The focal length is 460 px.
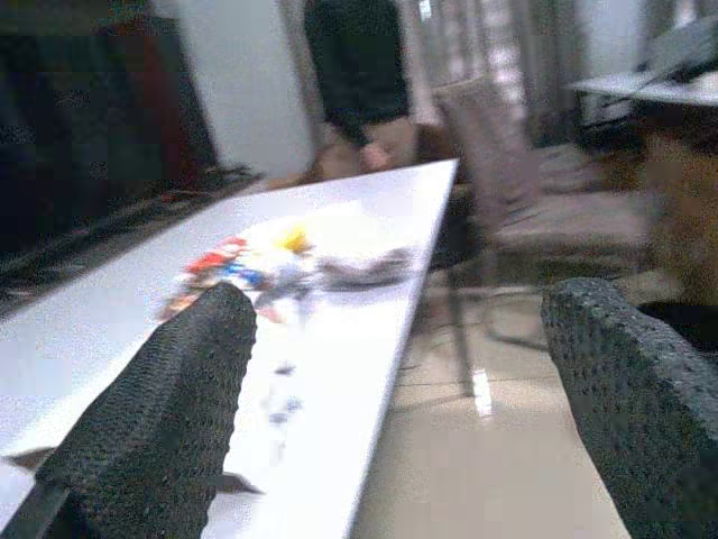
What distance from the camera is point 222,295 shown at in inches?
3.50

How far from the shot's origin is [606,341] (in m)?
0.075

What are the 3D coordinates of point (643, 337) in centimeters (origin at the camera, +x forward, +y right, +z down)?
(6.9, 4.3, 1.1)

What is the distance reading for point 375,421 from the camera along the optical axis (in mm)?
339

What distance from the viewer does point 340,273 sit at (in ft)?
1.756

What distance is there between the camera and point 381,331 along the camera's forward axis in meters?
0.449

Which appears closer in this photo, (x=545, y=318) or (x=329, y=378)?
(x=545, y=318)

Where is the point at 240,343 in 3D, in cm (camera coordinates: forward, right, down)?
(9.2, -2.4, 1.5)

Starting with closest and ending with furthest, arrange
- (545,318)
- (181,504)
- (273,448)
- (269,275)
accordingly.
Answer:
(181,504) → (545,318) → (273,448) → (269,275)

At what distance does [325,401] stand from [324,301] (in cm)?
17.4

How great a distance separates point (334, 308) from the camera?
1.673 ft

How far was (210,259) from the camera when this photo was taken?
23.32 inches

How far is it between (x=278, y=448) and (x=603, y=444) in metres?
0.286

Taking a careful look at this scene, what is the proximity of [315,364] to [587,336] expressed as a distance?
14.08 inches

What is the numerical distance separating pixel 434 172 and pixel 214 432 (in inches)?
38.33

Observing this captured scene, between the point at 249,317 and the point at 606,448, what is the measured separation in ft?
0.231

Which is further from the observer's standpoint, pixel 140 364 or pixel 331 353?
pixel 331 353

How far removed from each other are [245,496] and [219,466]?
0.246 m

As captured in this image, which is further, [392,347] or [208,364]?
[392,347]

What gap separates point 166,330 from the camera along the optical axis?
3.02 inches

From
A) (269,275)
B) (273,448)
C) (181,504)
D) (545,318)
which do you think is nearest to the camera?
(181,504)

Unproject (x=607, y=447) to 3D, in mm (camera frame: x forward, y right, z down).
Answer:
(77, 41, 30)

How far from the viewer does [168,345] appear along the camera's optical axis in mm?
72
